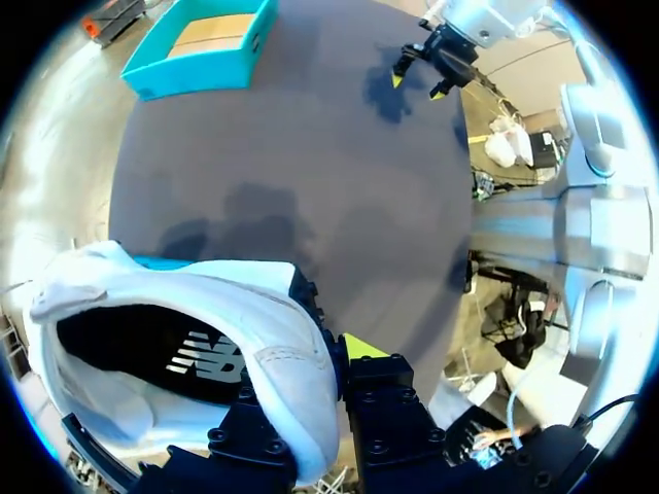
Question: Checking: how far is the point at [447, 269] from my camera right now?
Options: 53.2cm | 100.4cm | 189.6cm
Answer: 53.2cm

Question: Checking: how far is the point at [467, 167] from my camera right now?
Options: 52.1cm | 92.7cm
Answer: 52.1cm

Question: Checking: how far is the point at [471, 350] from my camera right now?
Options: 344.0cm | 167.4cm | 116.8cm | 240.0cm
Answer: 167.4cm

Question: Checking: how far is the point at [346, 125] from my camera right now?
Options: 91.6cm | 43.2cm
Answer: 43.2cm

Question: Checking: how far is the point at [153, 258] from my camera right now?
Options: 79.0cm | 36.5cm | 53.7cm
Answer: 36.5cm

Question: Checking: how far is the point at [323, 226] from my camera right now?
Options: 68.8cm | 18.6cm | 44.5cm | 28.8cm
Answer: 44.5cm

